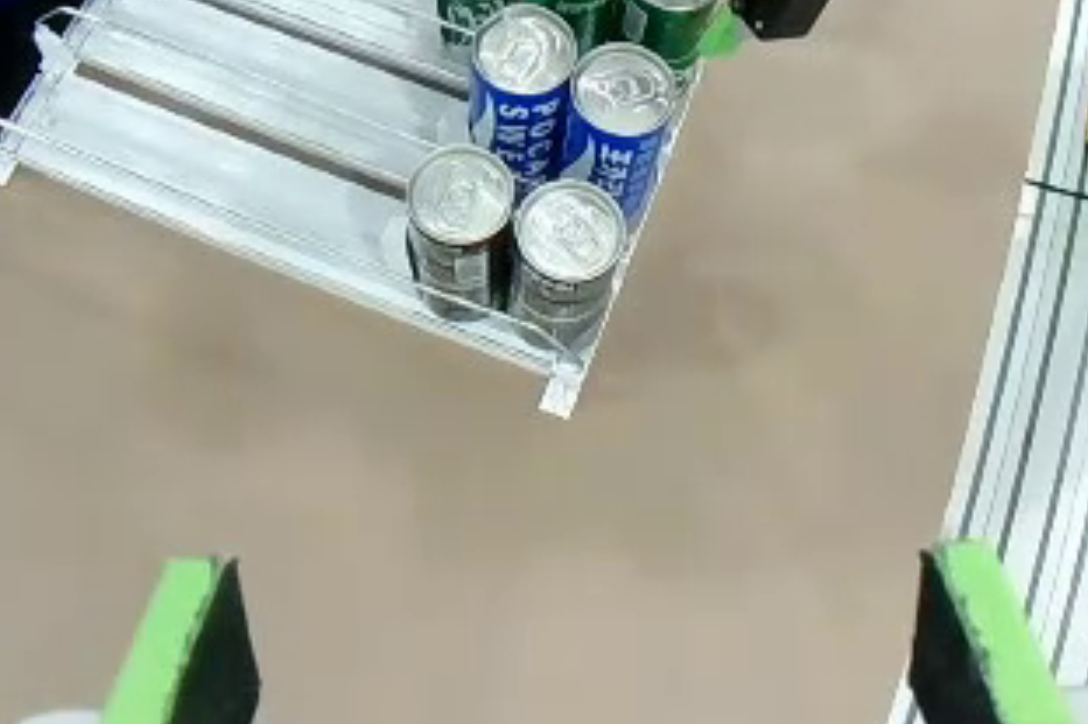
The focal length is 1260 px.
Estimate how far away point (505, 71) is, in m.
0.60
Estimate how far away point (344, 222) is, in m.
0.71
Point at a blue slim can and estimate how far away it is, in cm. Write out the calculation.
Location: (624, 85)
Opposite edges: (569, 117), (663, 144)
Apparent size = √((663 − 569)² + (144 − 117)²) = 98 px
True size ≈ 4.7 cm
Depth = focal length × true size ÷ apparent size = 1260 × 4.7 ÷ 98 = 60.4 cm
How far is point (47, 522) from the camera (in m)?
0.62
